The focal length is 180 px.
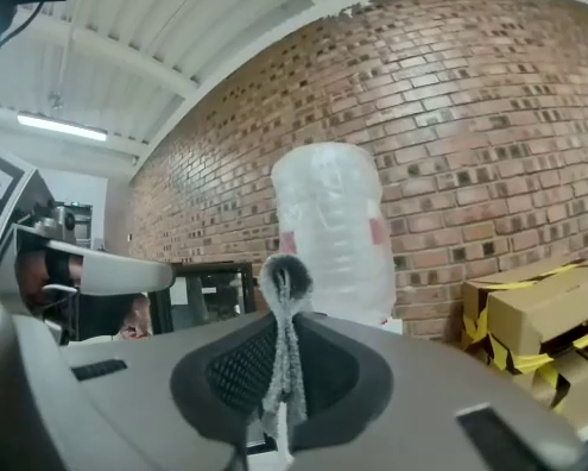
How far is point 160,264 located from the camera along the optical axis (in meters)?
0.135

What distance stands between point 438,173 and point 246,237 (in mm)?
868

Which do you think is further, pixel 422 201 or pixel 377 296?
pixel 422 201

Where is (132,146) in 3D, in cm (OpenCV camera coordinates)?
(-241.1, -128.7, 190.8)

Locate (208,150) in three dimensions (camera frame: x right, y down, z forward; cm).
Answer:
(-59.8, -59.0, 109.5)

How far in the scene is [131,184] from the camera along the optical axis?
7.295ft

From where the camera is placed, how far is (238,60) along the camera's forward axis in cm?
99.7

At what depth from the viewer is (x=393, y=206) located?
0.579 metres

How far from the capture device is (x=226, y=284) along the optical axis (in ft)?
2.240

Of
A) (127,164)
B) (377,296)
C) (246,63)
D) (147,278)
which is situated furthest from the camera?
(127,164)

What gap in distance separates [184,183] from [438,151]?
1571 mm

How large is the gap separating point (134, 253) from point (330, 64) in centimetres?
290.2

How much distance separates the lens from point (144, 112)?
153.3 cm

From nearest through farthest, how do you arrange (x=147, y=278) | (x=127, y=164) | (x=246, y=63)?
(x=147, y=278)
(x=246, y=63)
(x=127, y=164)

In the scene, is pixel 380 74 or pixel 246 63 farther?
pixel 246 63

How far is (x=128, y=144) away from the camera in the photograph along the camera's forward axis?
1.853 meters

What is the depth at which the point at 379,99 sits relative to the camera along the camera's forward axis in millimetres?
576

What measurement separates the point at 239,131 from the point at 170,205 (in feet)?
3.071

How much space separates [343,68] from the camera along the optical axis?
63.3 cm

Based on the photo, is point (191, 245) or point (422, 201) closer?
point (422, 201)

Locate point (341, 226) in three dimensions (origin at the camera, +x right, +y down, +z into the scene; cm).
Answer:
(9.4, -1.7, 34.8)

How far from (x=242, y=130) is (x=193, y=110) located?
87.1 centimetres

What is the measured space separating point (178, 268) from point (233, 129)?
2.878 ft
